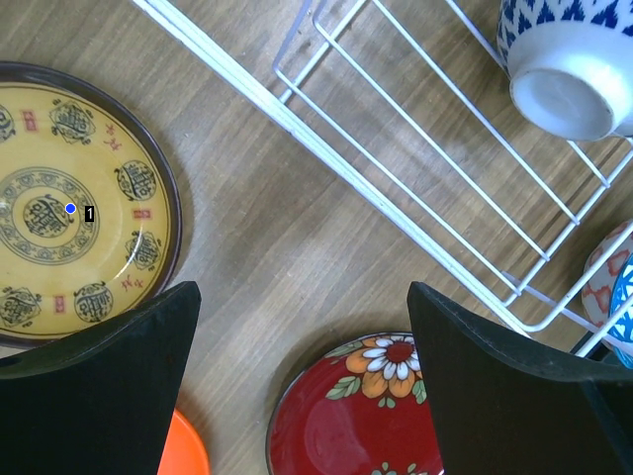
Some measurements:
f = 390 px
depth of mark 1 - 21.6 cm
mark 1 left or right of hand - left
